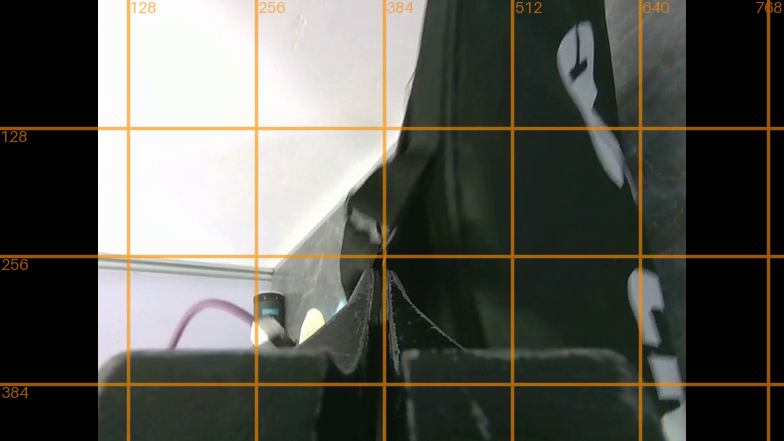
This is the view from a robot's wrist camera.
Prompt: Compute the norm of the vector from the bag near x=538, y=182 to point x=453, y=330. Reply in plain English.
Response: Straight line: 8.5 cm.

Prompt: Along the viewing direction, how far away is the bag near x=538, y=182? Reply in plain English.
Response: About 19.6 cm.

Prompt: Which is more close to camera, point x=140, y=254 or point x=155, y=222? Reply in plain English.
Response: Point x=155, y=222 sits closer.

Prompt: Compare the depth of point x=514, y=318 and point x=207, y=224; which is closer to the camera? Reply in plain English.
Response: Looks like point x=514, y=318.

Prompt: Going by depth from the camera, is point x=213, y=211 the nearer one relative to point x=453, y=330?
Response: No.

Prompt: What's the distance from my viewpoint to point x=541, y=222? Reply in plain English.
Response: Roughly 19.3 cm from the viewpoint.

